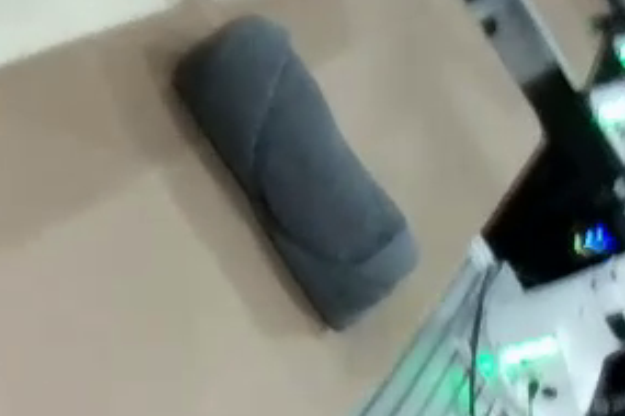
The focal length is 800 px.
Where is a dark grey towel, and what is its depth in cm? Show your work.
Position in the image: (338, 233)
Edge pixels: (215, 35), (381, 298)
Size in pixels = sqrt((381 - 215)^2 + (298 - 35)^2) = 311 px
Physical size: about 20.3 cm
Depth = focal length * physical size / size in pixels = 800 * 20.3 / 311 = 52.2 cm
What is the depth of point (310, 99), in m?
0.51
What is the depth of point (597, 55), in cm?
205.7
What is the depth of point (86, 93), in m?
0.47
